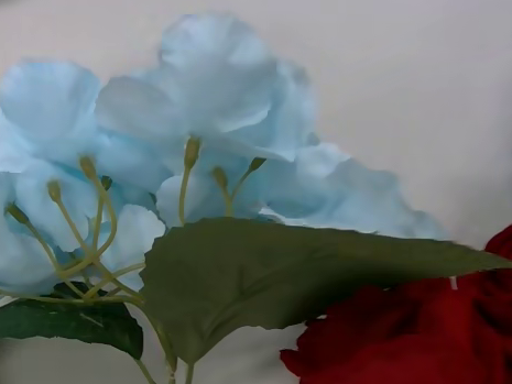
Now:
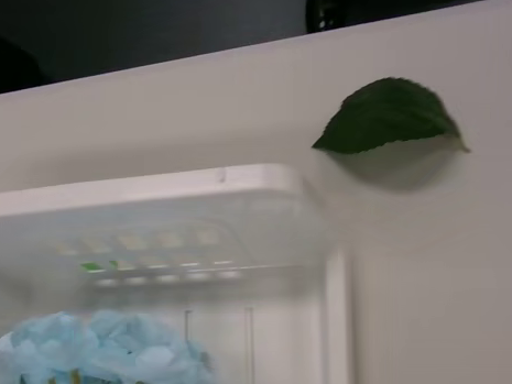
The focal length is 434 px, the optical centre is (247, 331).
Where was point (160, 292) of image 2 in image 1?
out of view
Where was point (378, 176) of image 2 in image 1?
out of view
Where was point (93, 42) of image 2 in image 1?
out of view
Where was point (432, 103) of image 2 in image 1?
out of view
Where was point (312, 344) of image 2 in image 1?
out of view
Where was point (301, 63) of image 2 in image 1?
out of view
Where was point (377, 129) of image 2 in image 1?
out of view
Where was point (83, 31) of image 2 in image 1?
out of view
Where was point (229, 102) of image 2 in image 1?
out of view
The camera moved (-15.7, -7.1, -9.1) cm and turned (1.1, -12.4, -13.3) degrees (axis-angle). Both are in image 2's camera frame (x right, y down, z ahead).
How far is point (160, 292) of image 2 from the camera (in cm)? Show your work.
In image 1: out of view, so can't triangulate
Depth by eye ~ 33.9 cm
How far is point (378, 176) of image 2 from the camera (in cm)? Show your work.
In image 1: out of view, so can't triangulate
Depth by eye ~ 32.9 cm
